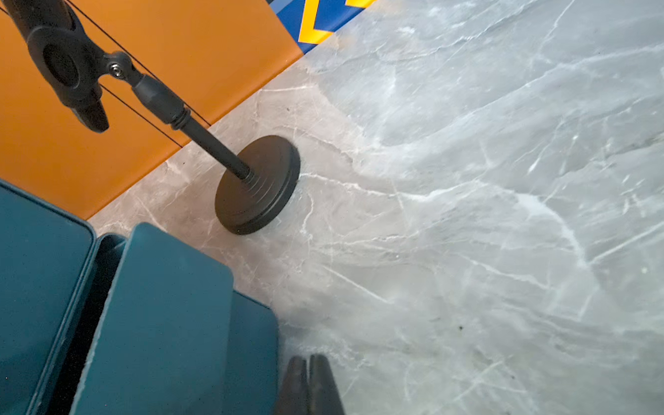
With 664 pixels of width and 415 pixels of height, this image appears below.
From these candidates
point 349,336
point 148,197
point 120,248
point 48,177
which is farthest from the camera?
point 48,177

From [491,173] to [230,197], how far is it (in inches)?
10.12

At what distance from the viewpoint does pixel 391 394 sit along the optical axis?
211 millimetres

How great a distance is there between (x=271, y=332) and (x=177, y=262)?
114 mm

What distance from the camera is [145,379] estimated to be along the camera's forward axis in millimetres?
143

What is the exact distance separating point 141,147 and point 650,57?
25.66 inches

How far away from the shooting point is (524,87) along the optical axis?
0.840 feet

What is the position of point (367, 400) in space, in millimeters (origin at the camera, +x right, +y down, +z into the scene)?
(21, 110, 217)

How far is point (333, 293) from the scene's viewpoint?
0.864 ft

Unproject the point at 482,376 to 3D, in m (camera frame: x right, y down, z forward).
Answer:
(0.080, 0.084, 0.191)

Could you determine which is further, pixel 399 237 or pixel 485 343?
pixel 399 237

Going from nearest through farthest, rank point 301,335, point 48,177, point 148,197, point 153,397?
point 153,397, point 301,335, point 148,197, point 48,177

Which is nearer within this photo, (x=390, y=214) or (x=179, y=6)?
(x=390, y=214)

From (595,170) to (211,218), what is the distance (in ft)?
1.183

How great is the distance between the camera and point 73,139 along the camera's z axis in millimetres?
541

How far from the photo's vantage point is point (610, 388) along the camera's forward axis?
0.164 metres

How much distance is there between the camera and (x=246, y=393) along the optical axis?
21.5 cm

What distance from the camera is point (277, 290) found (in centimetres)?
29.5

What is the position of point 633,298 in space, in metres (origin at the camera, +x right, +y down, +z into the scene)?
(0.144, 0.040, 0.173)

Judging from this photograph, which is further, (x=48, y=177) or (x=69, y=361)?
(x=48, y=177)

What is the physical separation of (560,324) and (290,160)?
252 millimetres

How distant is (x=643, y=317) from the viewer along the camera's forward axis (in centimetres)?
16.8

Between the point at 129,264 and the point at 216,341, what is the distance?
6.0cm
